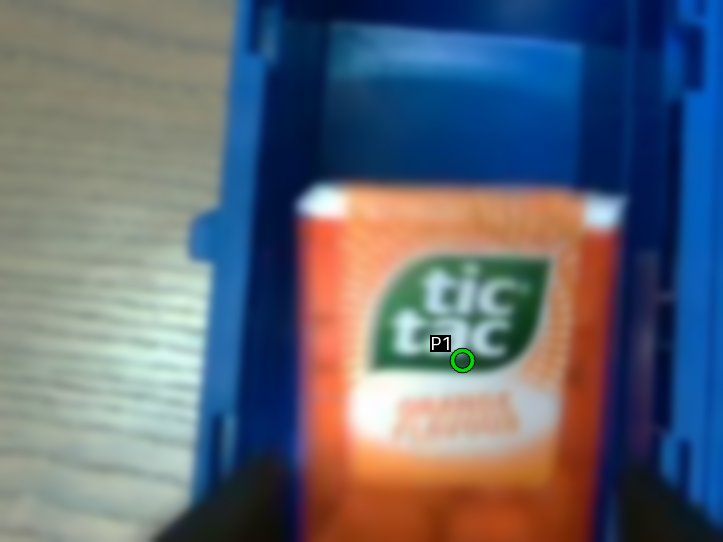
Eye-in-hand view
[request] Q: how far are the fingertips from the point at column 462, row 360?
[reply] 2.4 cm in a straight line.
